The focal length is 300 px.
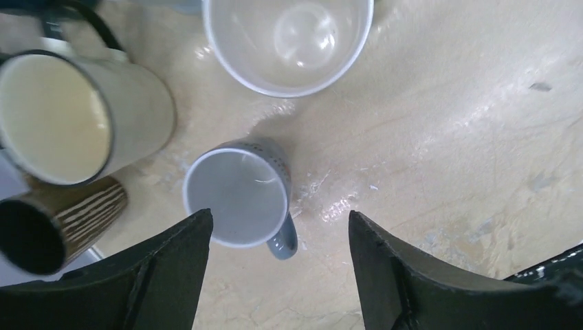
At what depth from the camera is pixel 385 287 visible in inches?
3.60

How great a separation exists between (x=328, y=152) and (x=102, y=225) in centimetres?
20.9

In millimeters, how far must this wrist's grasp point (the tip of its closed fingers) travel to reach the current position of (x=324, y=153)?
123

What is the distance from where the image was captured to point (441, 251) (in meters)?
0.27

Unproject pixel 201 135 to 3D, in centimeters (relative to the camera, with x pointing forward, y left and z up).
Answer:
(27.2, 8.8, 3.0)

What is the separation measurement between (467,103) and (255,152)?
175 millimetres

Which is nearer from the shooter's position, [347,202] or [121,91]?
[121,91]

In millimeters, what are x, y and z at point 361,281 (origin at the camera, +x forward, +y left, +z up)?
(121, -27, -47)

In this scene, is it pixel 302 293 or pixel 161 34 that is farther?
pixel 302 293

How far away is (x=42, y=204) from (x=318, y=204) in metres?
0.22

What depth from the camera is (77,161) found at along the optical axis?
22.4 centimetres

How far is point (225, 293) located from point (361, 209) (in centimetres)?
17.7

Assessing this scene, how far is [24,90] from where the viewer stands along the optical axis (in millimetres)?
200

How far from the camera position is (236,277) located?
1.024ft

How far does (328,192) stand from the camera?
270 millimetres

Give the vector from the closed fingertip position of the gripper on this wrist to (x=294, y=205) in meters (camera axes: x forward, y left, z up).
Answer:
(0.131, -0.006, -0.012)

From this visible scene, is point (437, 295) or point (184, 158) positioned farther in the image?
point (184, 158)

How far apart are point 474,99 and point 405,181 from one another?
84 millimetres

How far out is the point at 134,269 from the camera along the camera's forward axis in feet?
0.25

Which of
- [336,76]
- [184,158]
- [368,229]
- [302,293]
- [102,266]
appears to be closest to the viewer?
[102,266]

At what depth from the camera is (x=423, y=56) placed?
0.23 meters

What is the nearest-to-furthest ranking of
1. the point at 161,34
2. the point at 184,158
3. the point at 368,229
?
1. the point at 368,229
2. the point at 161,34
3. the point at 184,158

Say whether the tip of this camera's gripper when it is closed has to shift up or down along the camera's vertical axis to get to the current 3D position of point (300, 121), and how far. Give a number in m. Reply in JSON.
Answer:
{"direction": "up", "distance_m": 0.064}

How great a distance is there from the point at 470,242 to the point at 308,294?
6.46 inches

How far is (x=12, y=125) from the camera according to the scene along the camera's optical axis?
202 mm

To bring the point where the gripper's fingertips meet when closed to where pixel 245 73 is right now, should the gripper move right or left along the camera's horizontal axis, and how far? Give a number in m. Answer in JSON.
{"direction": "left", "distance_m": 0.019}

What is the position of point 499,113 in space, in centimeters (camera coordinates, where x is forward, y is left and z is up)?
(23.2, -16.1, 4.3)
